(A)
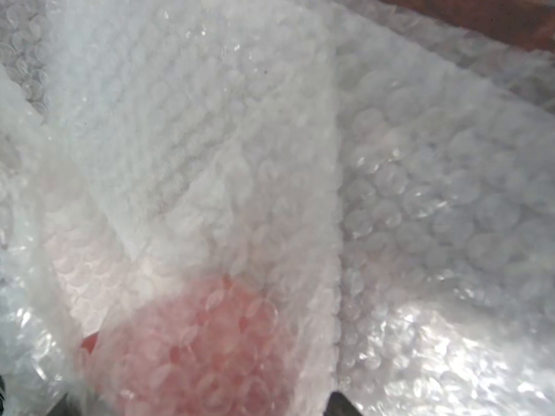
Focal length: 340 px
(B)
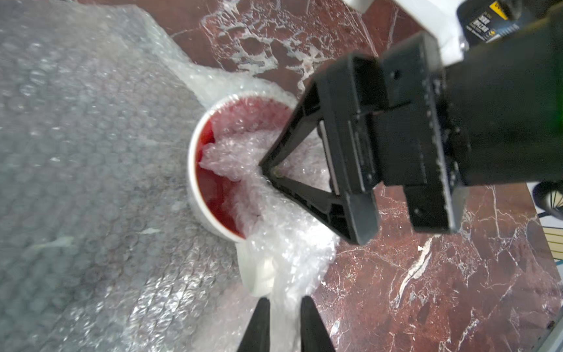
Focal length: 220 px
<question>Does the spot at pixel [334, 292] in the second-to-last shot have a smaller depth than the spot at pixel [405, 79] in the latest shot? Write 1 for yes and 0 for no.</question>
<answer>0</answer>
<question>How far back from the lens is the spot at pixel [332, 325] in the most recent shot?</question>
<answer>207 mm</answer>
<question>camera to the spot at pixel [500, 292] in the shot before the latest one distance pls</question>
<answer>121 mm</answer>
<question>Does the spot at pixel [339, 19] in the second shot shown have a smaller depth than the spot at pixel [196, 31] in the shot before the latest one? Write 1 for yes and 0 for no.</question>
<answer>0</answer>
